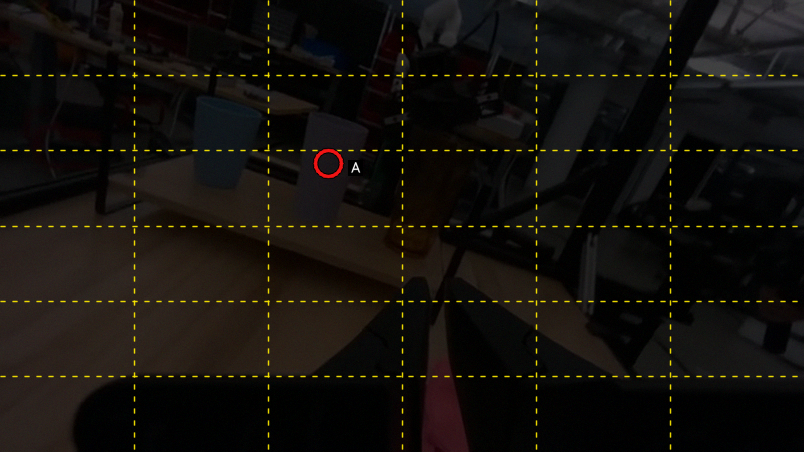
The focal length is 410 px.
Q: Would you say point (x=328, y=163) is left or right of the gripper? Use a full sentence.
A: Point (x=328, y=163) is positioned to the gripper's left.
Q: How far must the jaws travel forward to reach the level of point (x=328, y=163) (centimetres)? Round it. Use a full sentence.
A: Along the tool axis, point (x=328, y=163) sits beyond the tool tip by 40 cm.
